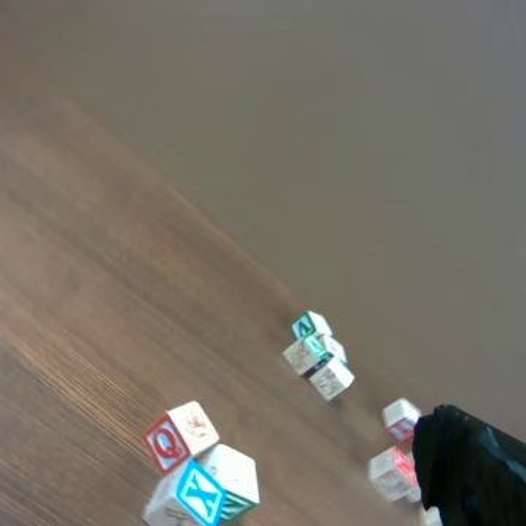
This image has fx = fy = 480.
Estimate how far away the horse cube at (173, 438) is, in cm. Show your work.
Real size ≈ 4.0 cm
Edge pixels: (152, 451), (207, 418)
Size in pixels = sqrt((207 - 152)^2 + (451 - 418)^2) = 64 px
Depth = focal length * real size / size in pixels = 480 * 4.0 / 64 = 30.0 cm
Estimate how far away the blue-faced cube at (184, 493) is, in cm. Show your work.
Real size ≈ 4.1 cm
Edge pixels: (154, 493), (225, 493)
Size in pixels = 225 - 154 = 71 px
Depth = focal length * real size / size in pixels = 480 * 4.1 / 71 = 27.7 cm
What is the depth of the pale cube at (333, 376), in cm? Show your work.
Real size ≈ 3.8 cm
Edge pixels: (317, 390), (345, 367)
Size in pixels = sqrt((345 - 317)^2 + (390 - 367)^2) = 36 px
Depth = focal length * real size / size in pixels = 480 * 3.8 / 36 = 50.7 cm
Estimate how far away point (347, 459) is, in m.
0.441
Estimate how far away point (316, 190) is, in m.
0.585
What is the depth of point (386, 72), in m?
0.512
